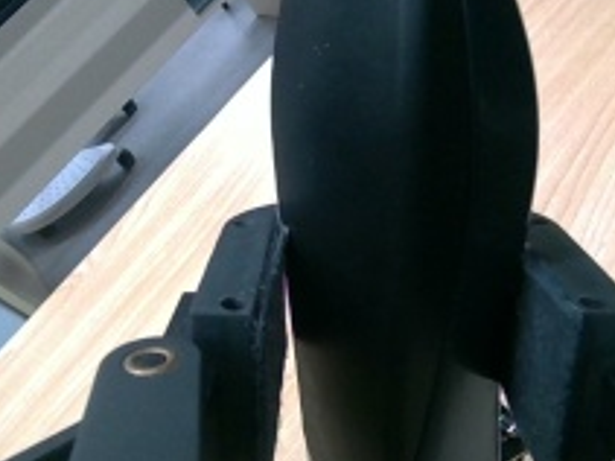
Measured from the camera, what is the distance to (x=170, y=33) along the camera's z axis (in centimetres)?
154.6

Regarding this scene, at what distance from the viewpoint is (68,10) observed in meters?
1.385

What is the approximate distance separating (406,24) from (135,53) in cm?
156.2

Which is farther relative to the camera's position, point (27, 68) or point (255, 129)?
point (27, 68)

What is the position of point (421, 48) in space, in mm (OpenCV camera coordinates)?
(12, -19, 64)

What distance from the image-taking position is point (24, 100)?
138.9 cm

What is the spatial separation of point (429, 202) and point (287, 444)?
0.931ft

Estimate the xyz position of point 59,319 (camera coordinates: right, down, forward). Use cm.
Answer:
(-20.2, 7.3, 52.1)

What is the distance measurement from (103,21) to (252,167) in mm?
1116

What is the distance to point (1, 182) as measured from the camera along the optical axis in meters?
1.413

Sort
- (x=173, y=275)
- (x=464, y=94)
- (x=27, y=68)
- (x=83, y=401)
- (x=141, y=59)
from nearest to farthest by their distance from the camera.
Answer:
(x=464, y=94)
(x=83, y=401)
(x=173, y=275)
(x=27, y=68)
(x=141, y=59)

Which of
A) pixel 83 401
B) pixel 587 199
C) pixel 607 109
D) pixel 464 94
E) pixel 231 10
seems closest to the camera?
pixel 464 94

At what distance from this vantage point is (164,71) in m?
2.275

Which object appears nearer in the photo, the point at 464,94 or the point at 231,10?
the point at 464,94

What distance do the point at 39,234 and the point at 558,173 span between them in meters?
1.931

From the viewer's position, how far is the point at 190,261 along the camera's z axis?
18.42 inches

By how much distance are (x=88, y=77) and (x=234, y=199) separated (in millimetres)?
1129

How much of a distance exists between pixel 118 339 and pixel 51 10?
113.8 centimetres

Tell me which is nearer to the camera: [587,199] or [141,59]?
[587,199]

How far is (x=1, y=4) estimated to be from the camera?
1.019 meters

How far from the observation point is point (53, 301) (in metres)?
0.542

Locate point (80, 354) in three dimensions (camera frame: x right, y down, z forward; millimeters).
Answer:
(-168, 92, 473)

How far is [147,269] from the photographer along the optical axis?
0.493 meters
